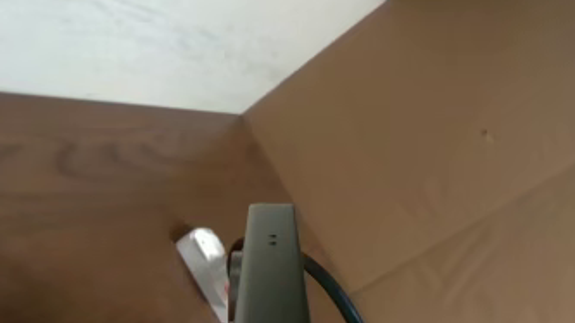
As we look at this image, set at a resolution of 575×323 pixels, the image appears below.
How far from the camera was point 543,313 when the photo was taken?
35.89 inches

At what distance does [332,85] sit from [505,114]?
12.16 inches

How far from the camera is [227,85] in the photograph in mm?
951

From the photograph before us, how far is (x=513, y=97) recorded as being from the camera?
918 millimetres

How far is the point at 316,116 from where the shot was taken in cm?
106.6

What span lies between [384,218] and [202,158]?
0.352 metres

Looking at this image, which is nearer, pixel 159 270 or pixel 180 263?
pixel 159 270

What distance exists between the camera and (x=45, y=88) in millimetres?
631

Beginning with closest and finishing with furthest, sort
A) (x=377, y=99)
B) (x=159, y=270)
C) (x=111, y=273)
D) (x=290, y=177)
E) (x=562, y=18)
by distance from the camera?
(x=111, y=273) → (x=159, y=270) → (x=562, y=18) → (x=377, y=99) → (x=290, y=177)

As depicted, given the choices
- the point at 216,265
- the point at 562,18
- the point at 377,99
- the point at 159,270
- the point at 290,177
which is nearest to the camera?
the point at 159,270

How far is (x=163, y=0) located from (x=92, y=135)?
0.611 feet

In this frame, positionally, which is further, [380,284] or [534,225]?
[380,284]

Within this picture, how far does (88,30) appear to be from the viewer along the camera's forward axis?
22.75 inches

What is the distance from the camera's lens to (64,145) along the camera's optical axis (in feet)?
2.034

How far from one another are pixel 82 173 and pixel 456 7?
2.192ft

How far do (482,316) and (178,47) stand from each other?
664mm

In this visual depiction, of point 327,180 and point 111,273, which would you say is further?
point 327,180

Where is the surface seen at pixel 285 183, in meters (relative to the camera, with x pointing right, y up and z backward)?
(-0.003, -0.044, -1.096)

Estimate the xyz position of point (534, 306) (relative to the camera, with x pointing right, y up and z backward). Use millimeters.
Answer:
(405, -238, -916)

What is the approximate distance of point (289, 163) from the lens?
1.092 metres

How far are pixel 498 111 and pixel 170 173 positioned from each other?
21.34 inches

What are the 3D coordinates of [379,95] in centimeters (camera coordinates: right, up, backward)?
(16.4, 11.8, -101.4)

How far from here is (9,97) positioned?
0.590 m
